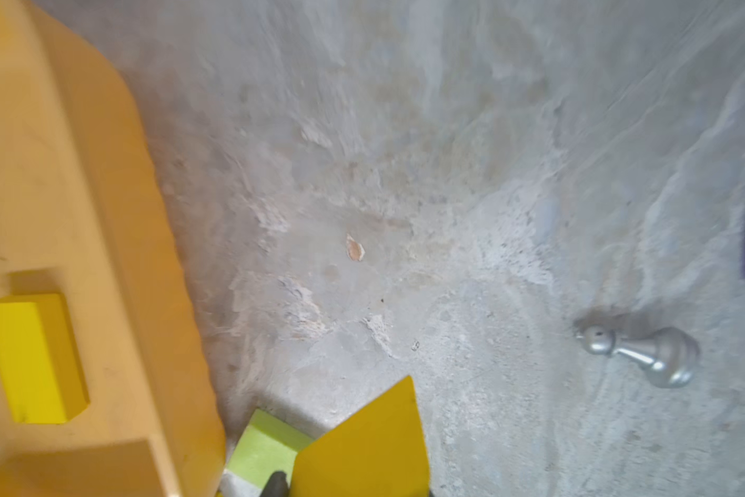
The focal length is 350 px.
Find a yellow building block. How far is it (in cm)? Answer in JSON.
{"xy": [27, 325], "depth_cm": 16.8}
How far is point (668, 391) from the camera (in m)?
0.174
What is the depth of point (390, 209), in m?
0.164
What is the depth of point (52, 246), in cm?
17.5
